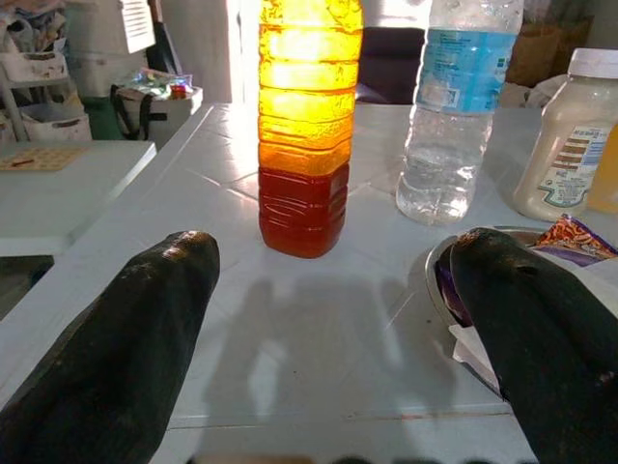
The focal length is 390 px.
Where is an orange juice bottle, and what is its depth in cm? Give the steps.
Position in the image: (307, 126)
Edges: (258, 129), (352, 129)
Apparent size = 352 - 258 = 94 px
Real size ≈ 6.0 cm
Distance = focal length · real size / apparent size = 390 · 6.0 / 94 = 24.9 cm
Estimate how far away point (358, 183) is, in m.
0.41
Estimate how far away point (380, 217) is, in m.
0.35
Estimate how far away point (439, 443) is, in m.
0.16
